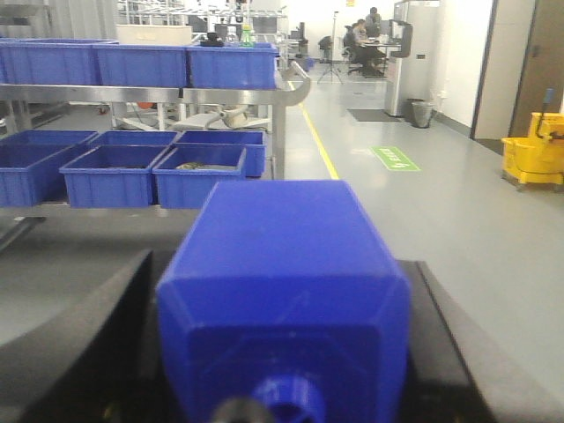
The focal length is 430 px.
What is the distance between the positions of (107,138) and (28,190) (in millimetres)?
494

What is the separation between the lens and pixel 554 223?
3.139 metres

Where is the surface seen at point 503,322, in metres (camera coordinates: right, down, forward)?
(1.105, 0.622, 2.087)

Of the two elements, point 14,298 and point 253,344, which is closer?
point 253,344

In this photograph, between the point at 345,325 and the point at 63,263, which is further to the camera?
the point at 63,263

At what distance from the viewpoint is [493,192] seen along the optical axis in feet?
12.005

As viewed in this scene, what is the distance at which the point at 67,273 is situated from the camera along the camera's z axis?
231.0 cm

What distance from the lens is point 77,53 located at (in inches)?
61.16

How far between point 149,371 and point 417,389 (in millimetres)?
46

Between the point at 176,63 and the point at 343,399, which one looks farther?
the point at 176,63

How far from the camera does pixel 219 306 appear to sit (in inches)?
2.69

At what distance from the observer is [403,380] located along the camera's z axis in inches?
2.85

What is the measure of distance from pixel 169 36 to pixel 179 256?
188.0 centimetres

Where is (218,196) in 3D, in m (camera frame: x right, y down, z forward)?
(-0.013, 0.001, 0.109)

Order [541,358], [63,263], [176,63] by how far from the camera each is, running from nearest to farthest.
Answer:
[176,63], [541,358], [63,263]

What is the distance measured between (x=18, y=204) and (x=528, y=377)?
6.632ft

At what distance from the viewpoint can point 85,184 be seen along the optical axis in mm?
1652

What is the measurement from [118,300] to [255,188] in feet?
0.150

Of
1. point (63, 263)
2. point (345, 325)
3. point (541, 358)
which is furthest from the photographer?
point (63, 263)

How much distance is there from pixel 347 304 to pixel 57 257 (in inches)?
106.07

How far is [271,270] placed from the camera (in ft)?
0.242

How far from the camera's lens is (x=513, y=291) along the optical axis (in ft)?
7.656

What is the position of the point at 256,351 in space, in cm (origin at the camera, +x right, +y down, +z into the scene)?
(-0.2, 2.4, 6.7)
